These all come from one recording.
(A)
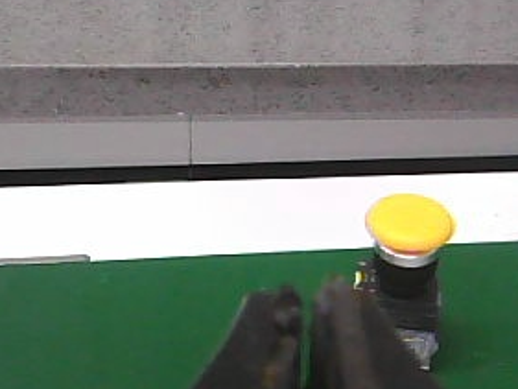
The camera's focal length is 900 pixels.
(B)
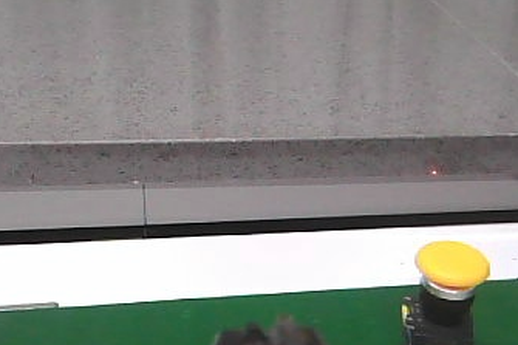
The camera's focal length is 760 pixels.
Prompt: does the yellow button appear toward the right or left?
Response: Right

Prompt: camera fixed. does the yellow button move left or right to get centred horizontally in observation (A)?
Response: Left

